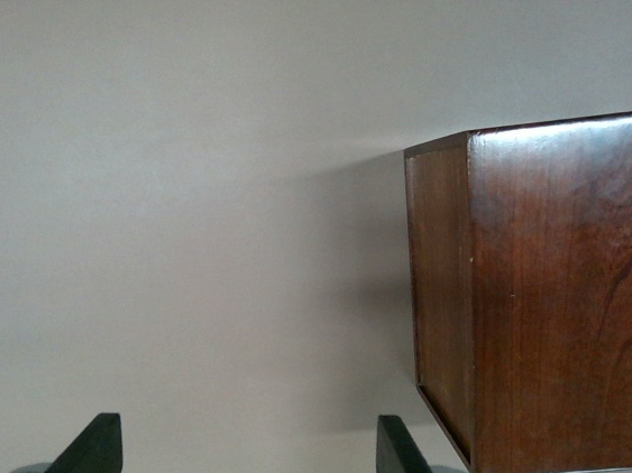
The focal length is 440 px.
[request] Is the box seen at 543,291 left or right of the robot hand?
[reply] Right
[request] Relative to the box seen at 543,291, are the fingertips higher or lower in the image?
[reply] Lower
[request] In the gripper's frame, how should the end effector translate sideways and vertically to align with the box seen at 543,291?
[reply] Right 25.7 centimeters; up 2.5 centimeters
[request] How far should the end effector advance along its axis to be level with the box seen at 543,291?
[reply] 23.8 centimeters
